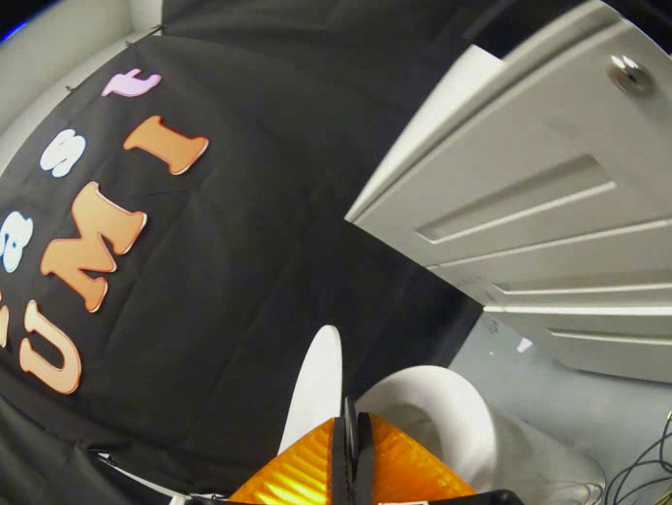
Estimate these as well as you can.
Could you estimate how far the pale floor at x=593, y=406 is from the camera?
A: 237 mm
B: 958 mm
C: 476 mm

C

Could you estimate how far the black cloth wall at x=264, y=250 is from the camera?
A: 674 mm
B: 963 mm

B

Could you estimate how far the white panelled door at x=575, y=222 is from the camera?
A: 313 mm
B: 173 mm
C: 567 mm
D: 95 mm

B

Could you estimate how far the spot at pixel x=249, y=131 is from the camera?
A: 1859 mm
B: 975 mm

B

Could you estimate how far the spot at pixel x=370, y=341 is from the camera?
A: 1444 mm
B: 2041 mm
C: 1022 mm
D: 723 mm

C

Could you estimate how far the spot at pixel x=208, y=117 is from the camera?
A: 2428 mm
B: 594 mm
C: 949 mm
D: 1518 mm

C

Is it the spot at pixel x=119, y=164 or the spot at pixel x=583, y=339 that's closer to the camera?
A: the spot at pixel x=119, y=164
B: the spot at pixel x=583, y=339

B

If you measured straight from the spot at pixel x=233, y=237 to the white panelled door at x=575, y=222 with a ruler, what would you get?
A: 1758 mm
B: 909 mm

B

